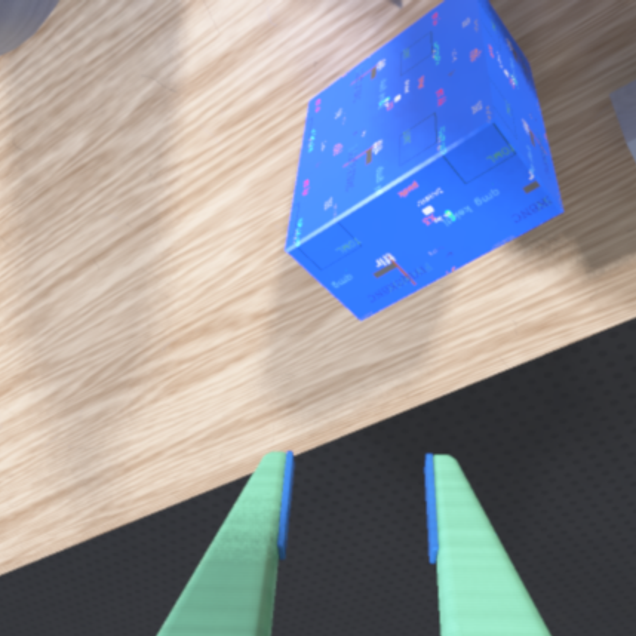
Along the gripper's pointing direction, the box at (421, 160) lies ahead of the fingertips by 11.4cm.
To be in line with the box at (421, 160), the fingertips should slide 1.6cm to the right.
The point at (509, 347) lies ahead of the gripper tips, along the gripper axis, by 21.3cm.
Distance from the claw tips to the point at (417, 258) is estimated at 12.2cm.
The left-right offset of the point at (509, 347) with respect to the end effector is 7.6cm to the right.
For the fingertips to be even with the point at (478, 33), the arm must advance 16.5cm.
